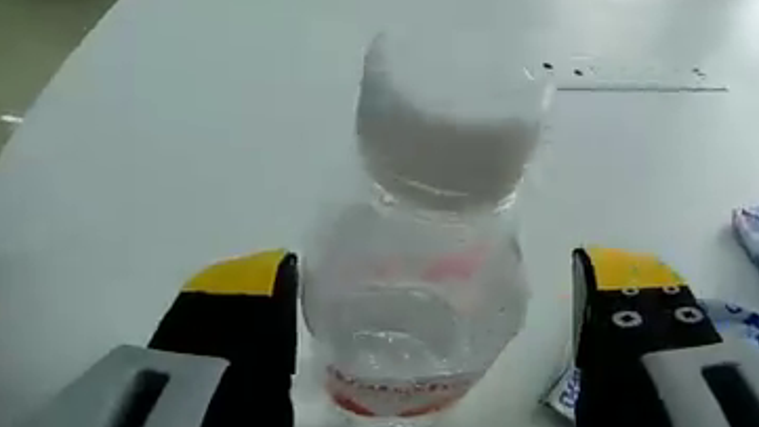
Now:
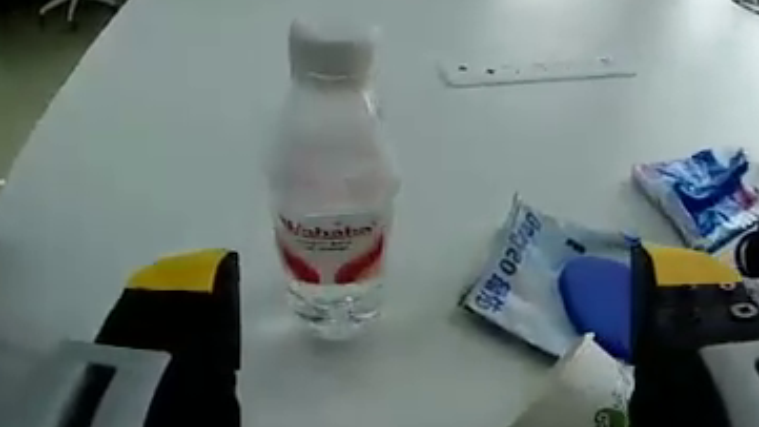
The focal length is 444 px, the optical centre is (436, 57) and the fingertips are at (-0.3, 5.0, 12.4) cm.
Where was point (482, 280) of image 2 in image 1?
[569, 373]
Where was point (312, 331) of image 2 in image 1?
out of view
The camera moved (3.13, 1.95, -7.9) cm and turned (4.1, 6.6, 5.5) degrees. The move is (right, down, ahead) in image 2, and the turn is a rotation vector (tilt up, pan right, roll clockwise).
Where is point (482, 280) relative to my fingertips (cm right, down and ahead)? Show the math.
Match in image 1: (569, 373)
Lens distortion: too large to triangulate
Depth ≈ 24.0 cm
Right of the camera ≈ 2.8 cm
Down from the camera ≈ 13.3 cm
From the fingertips = (right, down, depth) - fingertips = (2.8, 13.3, 24.0) - (-0.3, 5.0, 12.4) = (3.1, 8.3, 11.6) cm
Is that point where the fingertips would close? no
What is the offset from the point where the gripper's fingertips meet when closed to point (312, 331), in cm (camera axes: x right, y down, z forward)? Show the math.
Match in image 1: out of view, so can't triangulate
Depth ≈ 20.0 cm
Right of the camera ≈ -6.7 cm
Down from the camera ≈ 14.8 cm
From the fingertips = (right, down, depth) - fingertips = (-6.7, 14.8, 20.0) - (-0.3, 5.0, 12.4) = (-6.4, 9.8, 7.6) cm
Is that point where the fingertips would close? no
